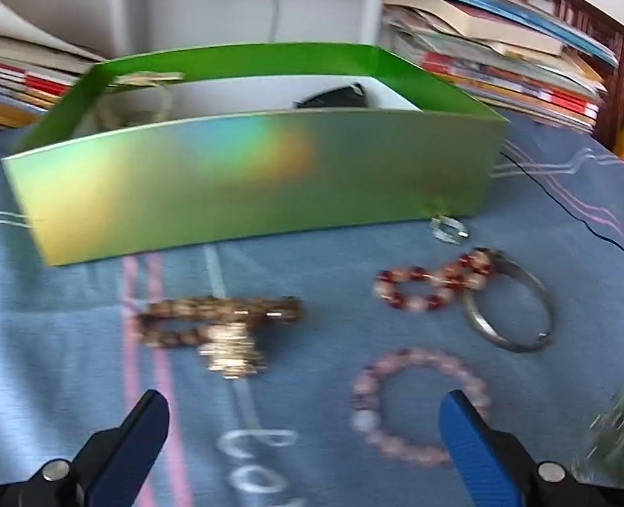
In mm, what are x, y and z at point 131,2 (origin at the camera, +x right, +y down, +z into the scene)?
(-231, -339, 381)

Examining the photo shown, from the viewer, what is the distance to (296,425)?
130mm

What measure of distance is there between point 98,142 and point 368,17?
18.55 inches

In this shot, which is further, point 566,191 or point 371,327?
point 566,191

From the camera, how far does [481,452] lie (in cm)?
7.9

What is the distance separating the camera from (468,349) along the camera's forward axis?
162mm

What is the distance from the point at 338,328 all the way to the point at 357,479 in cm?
6.9

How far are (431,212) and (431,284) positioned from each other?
0.060m

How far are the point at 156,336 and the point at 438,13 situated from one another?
434 mm

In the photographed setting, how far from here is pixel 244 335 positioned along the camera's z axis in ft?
0.472

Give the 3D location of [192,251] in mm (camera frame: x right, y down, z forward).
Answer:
(-64, -2, 199)

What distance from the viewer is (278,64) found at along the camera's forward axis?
0.330 meters

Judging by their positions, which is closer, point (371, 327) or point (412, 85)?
point (371, 327)

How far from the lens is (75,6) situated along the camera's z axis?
37.9 cm

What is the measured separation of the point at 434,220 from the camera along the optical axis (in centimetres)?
23.0

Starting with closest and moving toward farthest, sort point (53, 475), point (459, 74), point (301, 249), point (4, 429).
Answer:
1. point (53, 475)
2. point (4, 429)
3. point (301, 249)
4. point (459, 74)

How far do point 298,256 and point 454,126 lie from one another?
11.1 centimetres

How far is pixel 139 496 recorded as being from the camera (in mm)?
102

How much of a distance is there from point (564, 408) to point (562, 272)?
0.104 metres

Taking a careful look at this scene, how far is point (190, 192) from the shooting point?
178 mm

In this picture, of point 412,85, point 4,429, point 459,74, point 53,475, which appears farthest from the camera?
point 459,74

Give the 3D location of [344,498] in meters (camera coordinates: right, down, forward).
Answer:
(0.012, 0.083, 0.110)

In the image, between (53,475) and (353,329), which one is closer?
(53,475)
